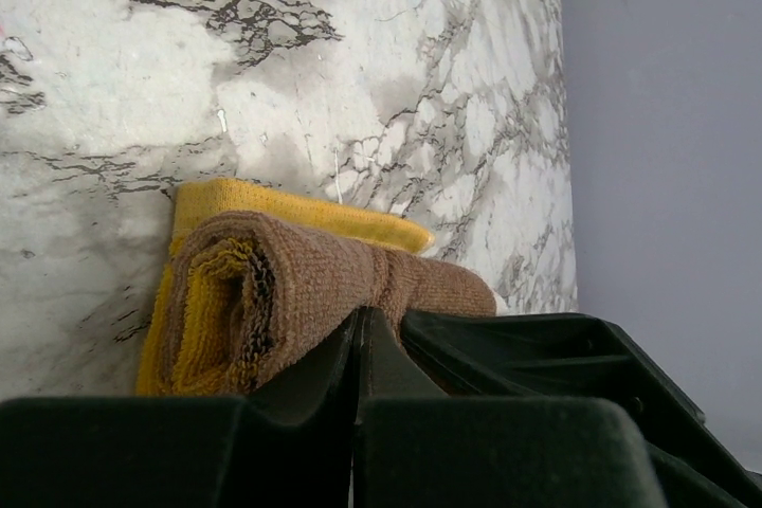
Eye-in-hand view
1. In which direction and by how much should the end effector translate sideways to align with the towel at [269, 279]? Measure in millimeters.
Left by 18 millimetres.
2. In which direction and by how much should the end effector translate sideways to align with the yellow cloth at [216, 196]? Measure in millimeters.
Left by 36 millimetres.
3. From the camera, how far is the towel at [269, 279]? Measure in millimeters.
103 millimetres.
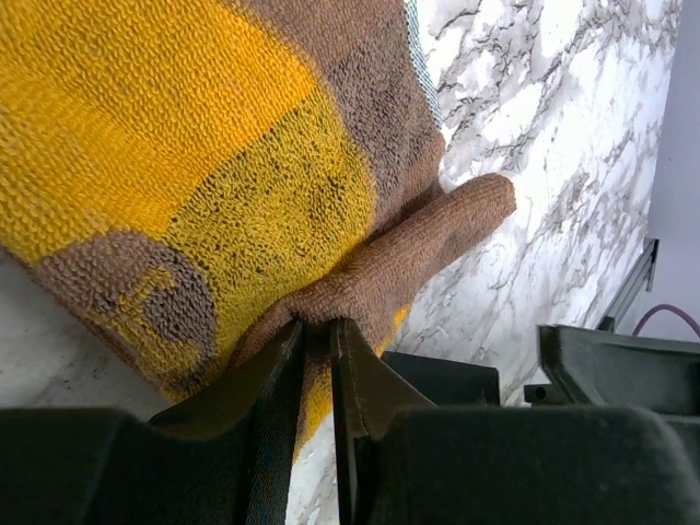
4. In which direction and by how much should the end effector translate sideways to align with the towel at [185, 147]? Measure in millimeters.
Left by 25 millimetres.
5. From the camera, how far is the towel? Measure in millimeters.
100 millimetres.
